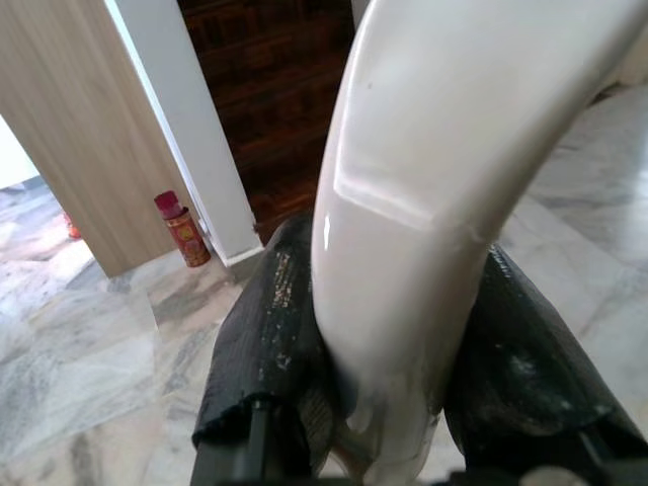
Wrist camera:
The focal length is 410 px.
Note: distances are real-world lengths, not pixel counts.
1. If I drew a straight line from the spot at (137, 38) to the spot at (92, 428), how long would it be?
about 104.2 cm
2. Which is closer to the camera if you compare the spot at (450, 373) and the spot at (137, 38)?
the spot at (450, 373)
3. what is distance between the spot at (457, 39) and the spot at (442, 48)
about 0.2 cm
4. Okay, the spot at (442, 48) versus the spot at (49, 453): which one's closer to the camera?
the spot at (442, 48)
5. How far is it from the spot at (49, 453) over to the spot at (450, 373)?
about 136.8 cm
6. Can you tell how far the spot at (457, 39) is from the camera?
about 6.0 cm
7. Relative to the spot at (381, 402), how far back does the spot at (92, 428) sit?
about 105.0 cm
